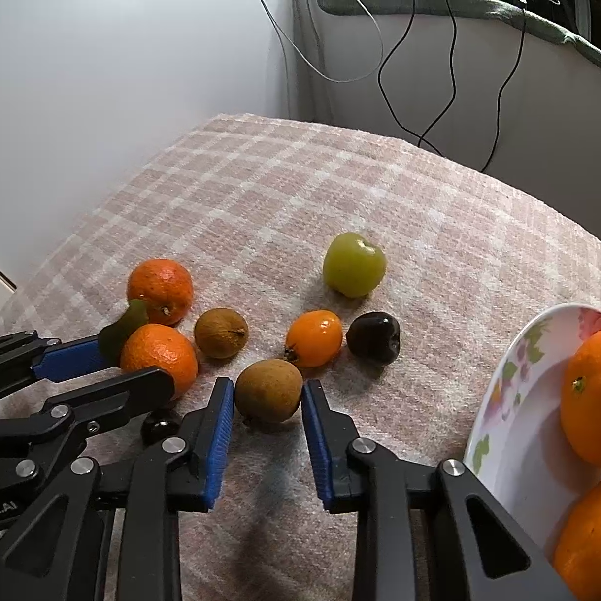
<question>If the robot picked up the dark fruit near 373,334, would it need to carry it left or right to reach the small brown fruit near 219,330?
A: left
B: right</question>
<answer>A</answer>
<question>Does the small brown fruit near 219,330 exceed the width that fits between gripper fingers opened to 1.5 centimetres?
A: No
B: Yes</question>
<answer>B</answer>
